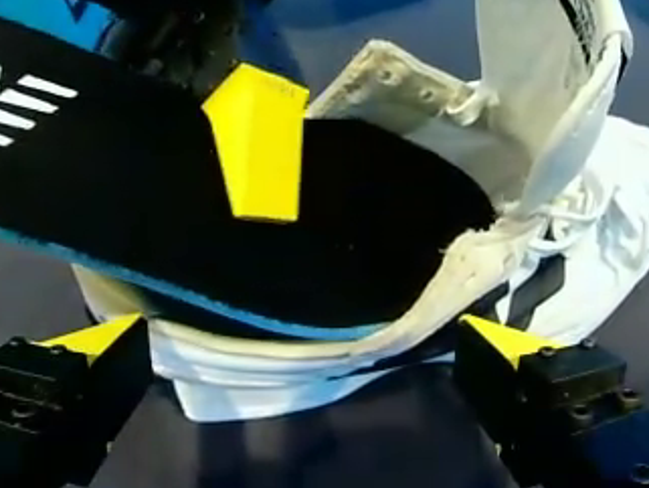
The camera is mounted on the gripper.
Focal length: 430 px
Between the spot at pixel (356,308) and the spot at pixel (358,23), what's closest to the camera?
[1] the spot at pixel (356,308)
[2] the spot at pixel (358,23)
=> [1]
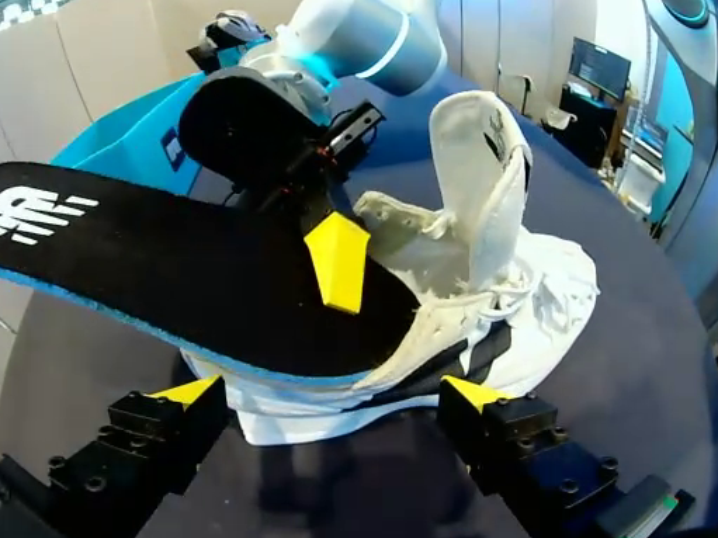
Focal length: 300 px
Between the spot at pixel (148,228) and the spot at pixel (356,509), what's closest to the camera?
[1] the spot at pixel (356,509)
[2] the spot at pixel (148,228)
=> [2]
